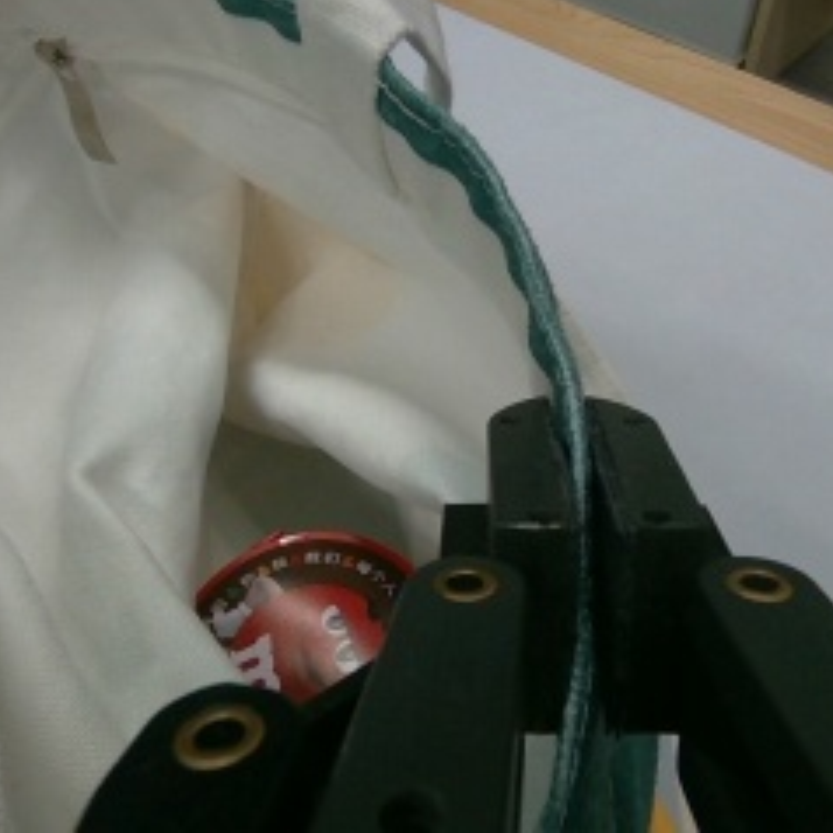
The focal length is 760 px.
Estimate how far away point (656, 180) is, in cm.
38.8
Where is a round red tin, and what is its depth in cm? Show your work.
Location: (292, 614)
Opposite edges: (237, 659), (388, 546)
Span in the image = √((388 − 237)² + (659 − 546)²) = 189 px
Real span ≈ 4.2 cm
Distance from the camera = focal length × real span ÷ span in the image = 760 × 4.2 ÷ 189 = 16.9 cm
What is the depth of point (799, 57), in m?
1.606
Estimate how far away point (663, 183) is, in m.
0.387
